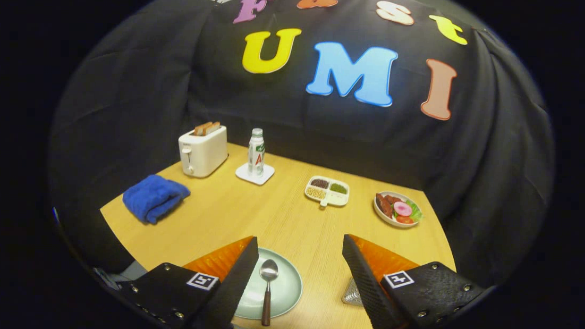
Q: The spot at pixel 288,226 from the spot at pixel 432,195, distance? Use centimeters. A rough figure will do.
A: Straight line: 73 cm.
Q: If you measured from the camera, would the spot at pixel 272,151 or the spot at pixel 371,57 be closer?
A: The spot at pixel 371,57 is the nearer one.
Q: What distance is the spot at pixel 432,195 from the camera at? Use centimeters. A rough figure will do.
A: Its depth is about 65 cm.
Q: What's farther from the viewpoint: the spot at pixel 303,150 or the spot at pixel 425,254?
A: The spot at pixel 303,150, I'd say.
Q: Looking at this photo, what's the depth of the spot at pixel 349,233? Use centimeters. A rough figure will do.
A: About 44 cm.
